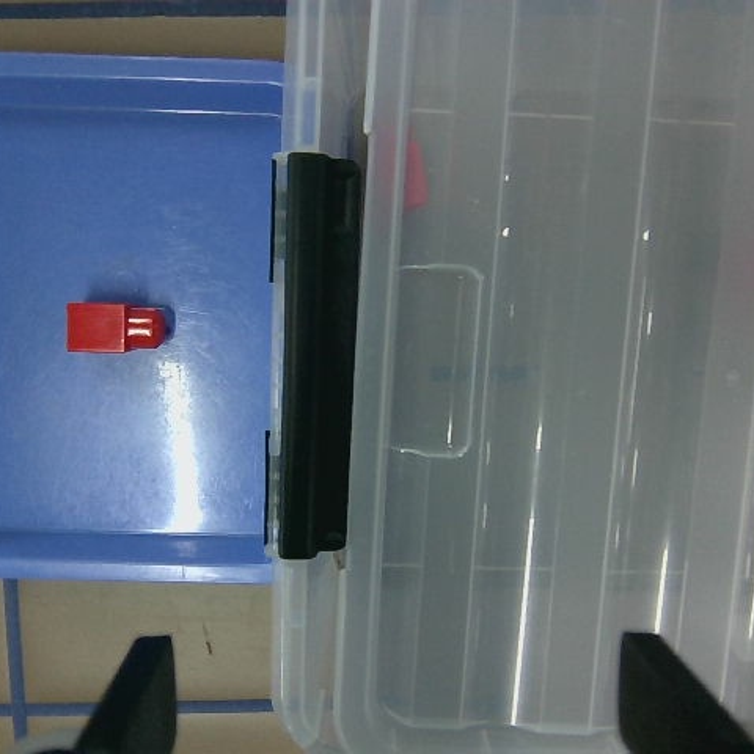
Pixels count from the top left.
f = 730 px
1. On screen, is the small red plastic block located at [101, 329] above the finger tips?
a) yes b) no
a
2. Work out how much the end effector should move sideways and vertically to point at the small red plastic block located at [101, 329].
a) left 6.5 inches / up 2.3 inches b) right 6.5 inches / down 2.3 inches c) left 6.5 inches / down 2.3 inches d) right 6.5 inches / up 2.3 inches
a
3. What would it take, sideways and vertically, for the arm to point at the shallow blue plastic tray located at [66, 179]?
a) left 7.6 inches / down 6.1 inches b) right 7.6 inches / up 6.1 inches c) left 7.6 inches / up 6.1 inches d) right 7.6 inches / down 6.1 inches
c
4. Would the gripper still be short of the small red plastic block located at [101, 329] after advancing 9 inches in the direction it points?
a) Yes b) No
a
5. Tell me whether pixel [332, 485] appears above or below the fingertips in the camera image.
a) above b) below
a
